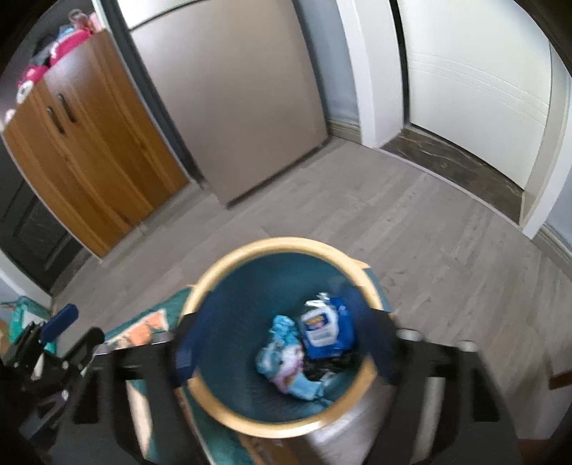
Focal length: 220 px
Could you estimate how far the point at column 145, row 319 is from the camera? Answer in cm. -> ~31.0 cm.
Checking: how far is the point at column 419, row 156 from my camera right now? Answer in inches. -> ~29.3 in.
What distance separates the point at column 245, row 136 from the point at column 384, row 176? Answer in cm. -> ~51.1 cm.
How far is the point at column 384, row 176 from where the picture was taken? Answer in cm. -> ~72.1 cm.
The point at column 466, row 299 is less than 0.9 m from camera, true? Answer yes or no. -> Yes.
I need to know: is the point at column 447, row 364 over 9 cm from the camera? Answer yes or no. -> No.
